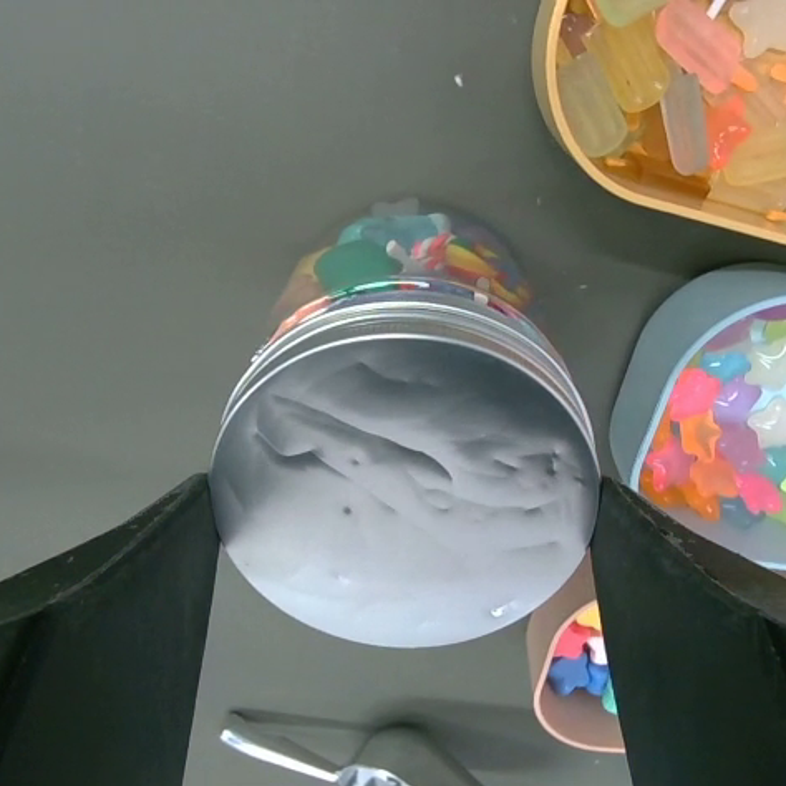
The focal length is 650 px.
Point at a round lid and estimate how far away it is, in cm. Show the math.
Location: (403, 481)
Edge pixels: (213, 490), (597, 490)
Size in the image = 597 - 213 = 384 px
Real size ≈ 8.1 cm
Depth = focal length · real size / size in the image = 650 · 8.1 / 384 = 13.7 cm
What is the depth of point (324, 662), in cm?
32.2
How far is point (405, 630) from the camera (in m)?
0.155
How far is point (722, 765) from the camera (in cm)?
8.4
